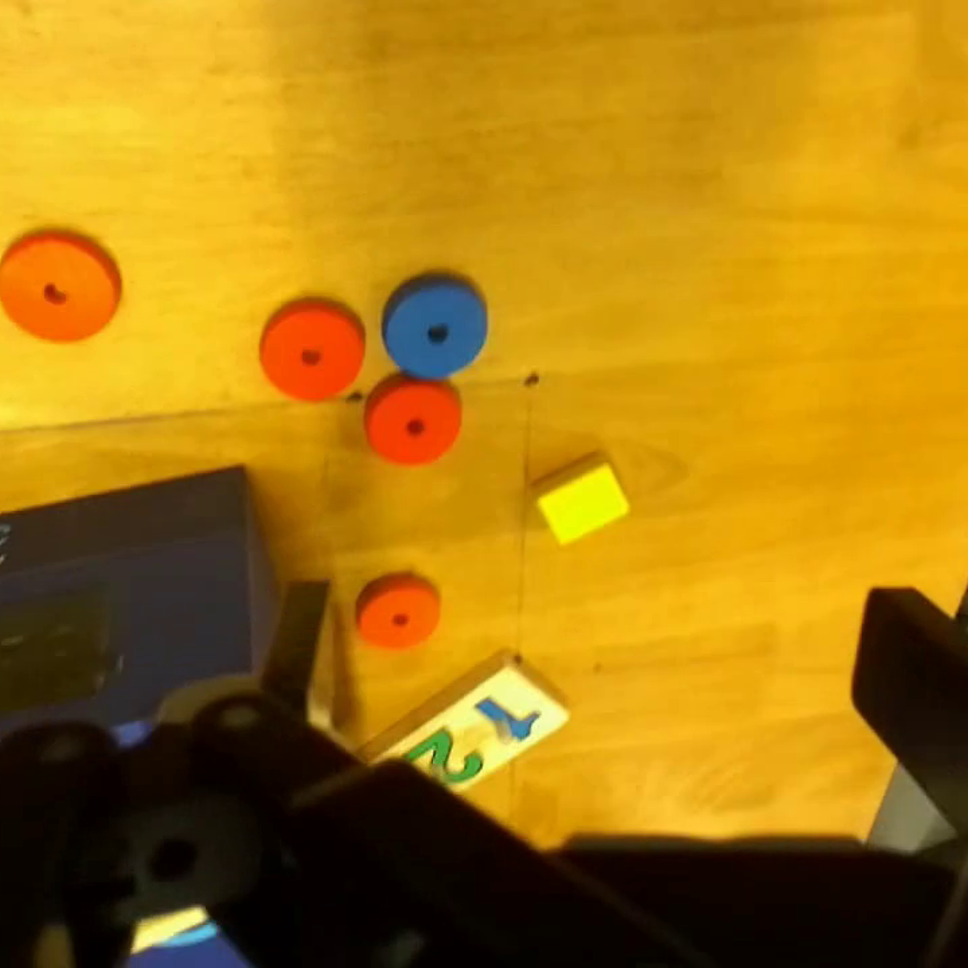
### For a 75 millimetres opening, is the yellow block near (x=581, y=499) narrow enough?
yes

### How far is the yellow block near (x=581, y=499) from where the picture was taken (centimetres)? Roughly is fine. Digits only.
40

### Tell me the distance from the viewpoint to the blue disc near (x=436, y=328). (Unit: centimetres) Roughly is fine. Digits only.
36

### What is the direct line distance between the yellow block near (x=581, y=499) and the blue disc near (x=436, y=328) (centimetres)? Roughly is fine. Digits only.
10

